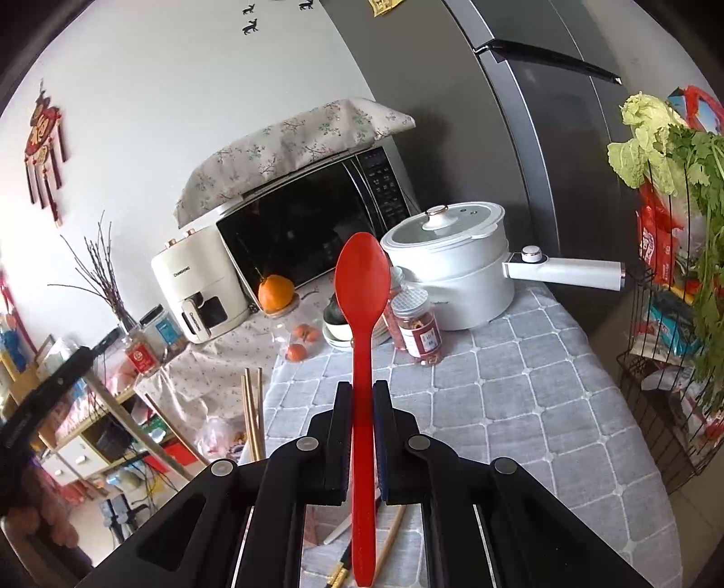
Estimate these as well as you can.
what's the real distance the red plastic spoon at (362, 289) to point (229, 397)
76.1 cm.
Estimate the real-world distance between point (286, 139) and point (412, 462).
64.0 cm.
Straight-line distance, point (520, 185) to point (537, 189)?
4.7 cm.
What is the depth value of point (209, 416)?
70.2 cm.
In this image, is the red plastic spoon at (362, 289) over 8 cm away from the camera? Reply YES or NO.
YES.
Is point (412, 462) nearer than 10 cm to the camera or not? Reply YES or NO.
YES.
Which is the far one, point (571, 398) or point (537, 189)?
Point (537, 189).
